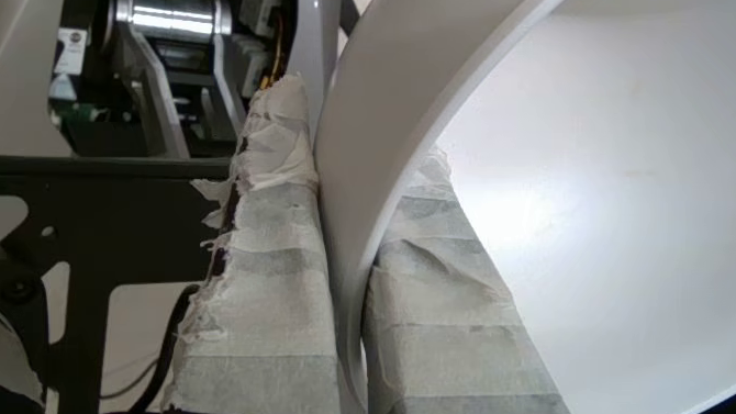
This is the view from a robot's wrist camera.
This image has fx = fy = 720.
1. how far is it point (695, 310) to point (60, 45)
Give it in cm.
82.1
2. Tell me the distance between the camera and point (124, 67). Give it in cm.
88.0
3. Point (44, 62) to point (4, 89), how far (cm)?
5.7
4. How far is point (169, 122) from point (124, 67) (cm)?
14.0
5. what depth is point (60, 45) at
Give it in cm.
85.2
6. How far is point (4, 89) from me, looking through this camera (cm)?
79.7
7. what depth is point (695, 310) at
Give it in cm.
24.0
